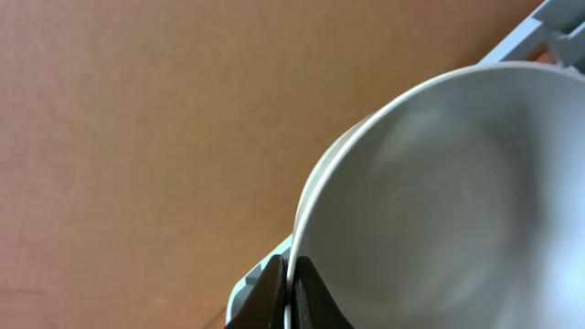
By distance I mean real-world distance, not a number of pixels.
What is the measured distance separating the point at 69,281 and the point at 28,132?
230 mm

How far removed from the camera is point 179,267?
14.89 inches

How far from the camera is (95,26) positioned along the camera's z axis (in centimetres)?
18.1

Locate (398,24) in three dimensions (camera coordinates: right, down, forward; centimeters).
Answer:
(7.5, -9.6, 20.4)

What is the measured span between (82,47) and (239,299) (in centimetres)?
24.8

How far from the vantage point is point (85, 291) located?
1.241ft

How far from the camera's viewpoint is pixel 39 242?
0.988 ft

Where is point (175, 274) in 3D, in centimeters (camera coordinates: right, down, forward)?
(-15.1, 14.7, 38.8)

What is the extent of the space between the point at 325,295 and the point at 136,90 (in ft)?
0.678

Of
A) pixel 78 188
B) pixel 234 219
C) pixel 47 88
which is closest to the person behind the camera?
pixel 47 88

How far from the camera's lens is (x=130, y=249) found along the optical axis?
0.336 metres

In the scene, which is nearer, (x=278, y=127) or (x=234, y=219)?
(x=278, y=127)

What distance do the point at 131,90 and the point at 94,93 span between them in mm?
25

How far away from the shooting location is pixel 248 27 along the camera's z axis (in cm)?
19.9

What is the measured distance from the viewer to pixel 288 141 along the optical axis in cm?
26.6

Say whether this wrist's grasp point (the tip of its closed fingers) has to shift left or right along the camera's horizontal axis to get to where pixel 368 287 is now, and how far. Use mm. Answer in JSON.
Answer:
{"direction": "right", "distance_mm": 36}

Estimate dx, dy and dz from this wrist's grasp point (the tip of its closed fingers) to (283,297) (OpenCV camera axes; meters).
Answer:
(-0.001, -0.001, -0.021)

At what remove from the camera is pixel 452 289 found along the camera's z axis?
5.42 inches

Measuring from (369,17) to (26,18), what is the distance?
212 millimetres

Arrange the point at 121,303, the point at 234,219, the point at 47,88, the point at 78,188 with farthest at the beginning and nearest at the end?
the point at 121,303 → the point at 234,219 → the point at 78,188 → the point at 47,88

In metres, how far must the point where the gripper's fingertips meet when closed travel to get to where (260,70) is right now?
0.164

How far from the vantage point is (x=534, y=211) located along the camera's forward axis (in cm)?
12.5

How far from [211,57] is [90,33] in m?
0.074

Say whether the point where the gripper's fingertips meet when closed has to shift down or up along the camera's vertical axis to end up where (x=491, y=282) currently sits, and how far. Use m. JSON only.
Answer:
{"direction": "down", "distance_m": 0.020}

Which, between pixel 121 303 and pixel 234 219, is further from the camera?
pixel 121 303

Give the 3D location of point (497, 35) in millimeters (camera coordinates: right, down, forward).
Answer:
(155, -95, 219)
